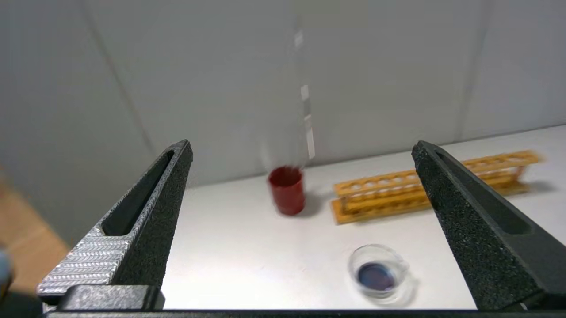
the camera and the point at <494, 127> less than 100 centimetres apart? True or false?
true
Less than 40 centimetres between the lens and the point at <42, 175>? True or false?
false
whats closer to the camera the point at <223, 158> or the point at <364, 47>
the point at <364, 47>
